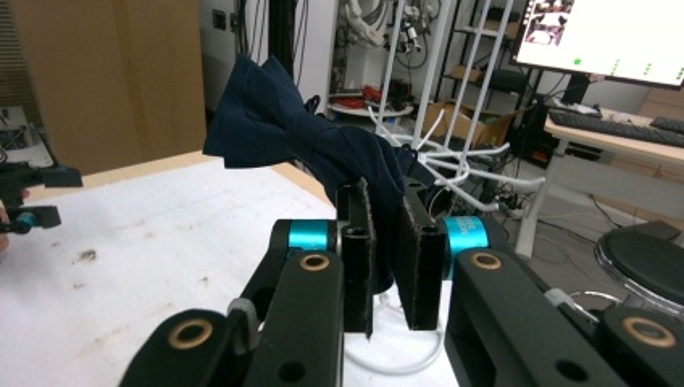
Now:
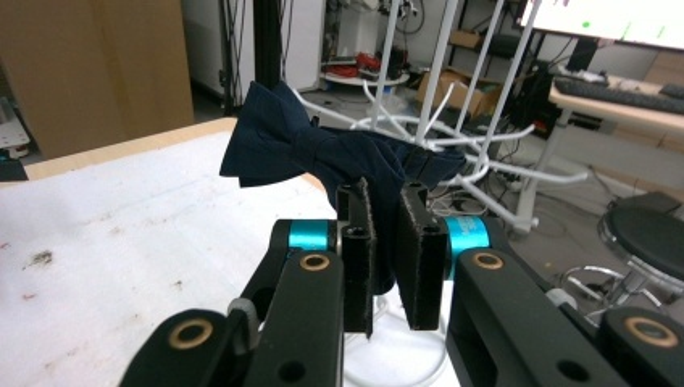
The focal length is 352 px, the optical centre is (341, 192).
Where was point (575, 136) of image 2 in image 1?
[573, 165]
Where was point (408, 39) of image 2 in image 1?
[412, 73]
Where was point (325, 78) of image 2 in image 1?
[332, 108]
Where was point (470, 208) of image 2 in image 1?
hidden
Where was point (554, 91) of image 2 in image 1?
[548, 121]
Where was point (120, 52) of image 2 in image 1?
[142, 82]
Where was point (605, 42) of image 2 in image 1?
[597, 78]
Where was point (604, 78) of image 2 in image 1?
[597, 110]
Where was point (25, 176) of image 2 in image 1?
[80, 183]
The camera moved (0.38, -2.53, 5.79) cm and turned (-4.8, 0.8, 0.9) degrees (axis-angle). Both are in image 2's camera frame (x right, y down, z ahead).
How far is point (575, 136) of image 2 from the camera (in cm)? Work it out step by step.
In image 1: (573, 165)
Lens distortion: small
Without the rotation = (573, 165) rotated by (4.8, -0.8, -0.9) degrees = (568, 132)
Parallax in x = 568 - 575 = -7 px, too small to triangulate
Depth by eye: about 156.1 cm
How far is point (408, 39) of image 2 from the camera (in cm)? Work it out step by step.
In image 1: (412, 73)
Lens distortion: small
Without the rotation = (412, 73) rotated by (4.8, -0.8, -0.9) degrees = (407, 38)
Parallax in x = 407 - 408 = -1 px, too small to triangulate
Depth by eye: about 320.1 cm
